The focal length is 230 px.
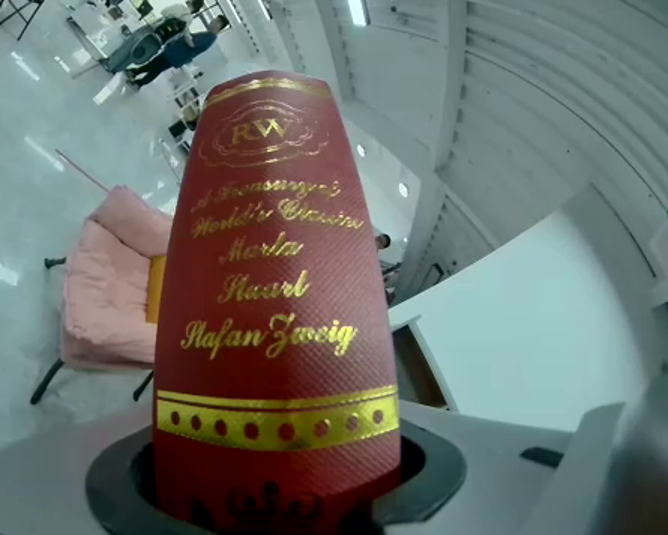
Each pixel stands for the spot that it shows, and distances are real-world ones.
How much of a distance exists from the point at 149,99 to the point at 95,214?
3.896m

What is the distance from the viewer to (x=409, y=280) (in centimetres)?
497.7

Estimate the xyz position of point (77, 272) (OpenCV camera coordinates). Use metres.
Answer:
(-0.752, 0.005, 0.406)

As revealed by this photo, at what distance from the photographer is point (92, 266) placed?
0.454m

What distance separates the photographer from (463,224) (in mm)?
2692

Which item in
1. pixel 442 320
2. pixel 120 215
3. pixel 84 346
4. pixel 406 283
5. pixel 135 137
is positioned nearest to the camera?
pixel 84 346

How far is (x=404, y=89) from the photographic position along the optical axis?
228.5 cm

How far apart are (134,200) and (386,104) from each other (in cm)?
324.0

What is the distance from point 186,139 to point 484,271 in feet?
14.002

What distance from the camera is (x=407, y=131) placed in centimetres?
273.7

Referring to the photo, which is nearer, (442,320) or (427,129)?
(442,320)

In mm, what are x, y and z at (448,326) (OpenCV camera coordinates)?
(464, 230, 891)

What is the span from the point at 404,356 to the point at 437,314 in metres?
0.217

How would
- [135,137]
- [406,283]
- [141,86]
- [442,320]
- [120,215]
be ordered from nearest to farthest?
[120,215], [442,320], [135,137], [141,86], [406,283]

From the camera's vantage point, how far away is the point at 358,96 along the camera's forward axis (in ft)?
10.496

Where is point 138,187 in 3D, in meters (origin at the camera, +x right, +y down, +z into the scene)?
(-1.756, -0.797, 1.550)

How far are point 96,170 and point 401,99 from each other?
3.185 metres

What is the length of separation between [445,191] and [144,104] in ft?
14.406

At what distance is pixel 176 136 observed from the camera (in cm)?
299.6

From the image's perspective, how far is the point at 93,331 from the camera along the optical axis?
38.6 centimetres

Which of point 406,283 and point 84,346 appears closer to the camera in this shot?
point 84,346

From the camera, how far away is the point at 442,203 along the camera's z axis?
2848 mm

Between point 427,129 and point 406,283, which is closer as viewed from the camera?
point 427,129
